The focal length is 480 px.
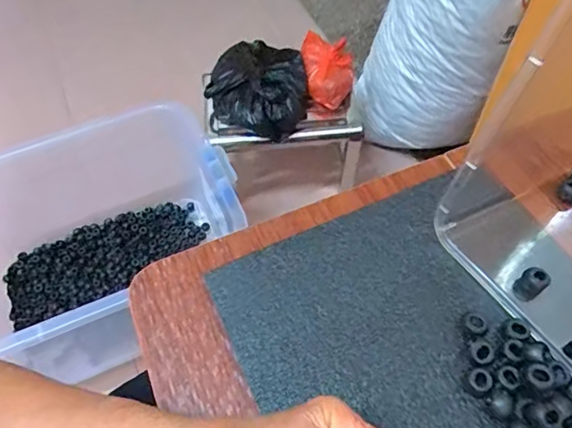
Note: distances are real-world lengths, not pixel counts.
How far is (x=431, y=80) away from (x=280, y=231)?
23.03 inches

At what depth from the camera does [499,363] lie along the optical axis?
1.000 feet

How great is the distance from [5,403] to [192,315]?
0.125 metres

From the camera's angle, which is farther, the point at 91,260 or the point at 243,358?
the point at 91,260

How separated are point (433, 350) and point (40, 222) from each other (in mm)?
1207

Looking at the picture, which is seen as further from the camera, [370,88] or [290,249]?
[370,88]

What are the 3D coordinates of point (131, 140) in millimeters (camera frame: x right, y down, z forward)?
(-414, -199, 1295)

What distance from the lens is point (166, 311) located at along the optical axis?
0.353 m

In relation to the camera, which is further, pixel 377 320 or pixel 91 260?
pixel 91 260

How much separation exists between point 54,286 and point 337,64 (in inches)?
26.61

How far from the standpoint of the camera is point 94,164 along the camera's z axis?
49.28 inches

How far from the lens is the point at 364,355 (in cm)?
31.9

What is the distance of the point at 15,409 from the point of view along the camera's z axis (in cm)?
26.3

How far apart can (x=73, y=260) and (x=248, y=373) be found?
741 millimetres

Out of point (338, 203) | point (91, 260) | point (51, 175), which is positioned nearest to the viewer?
point (338, 203)

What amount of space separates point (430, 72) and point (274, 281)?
0.626 metres

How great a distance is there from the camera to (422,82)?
86.6cm

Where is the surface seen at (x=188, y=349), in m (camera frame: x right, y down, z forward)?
(-0.068, 0.095, 0.338)

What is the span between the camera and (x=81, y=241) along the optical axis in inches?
37.82

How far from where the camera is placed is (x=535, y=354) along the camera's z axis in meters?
0.300

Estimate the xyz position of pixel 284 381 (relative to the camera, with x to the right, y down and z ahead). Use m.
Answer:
(-0.001, 0.109, 0.312)

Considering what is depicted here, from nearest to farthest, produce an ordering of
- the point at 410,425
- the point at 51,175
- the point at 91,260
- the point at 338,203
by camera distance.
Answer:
the point at 410,425 < the point at 338,203 < the point at 91,260 < the point at 51,175

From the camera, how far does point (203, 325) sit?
1.137ft
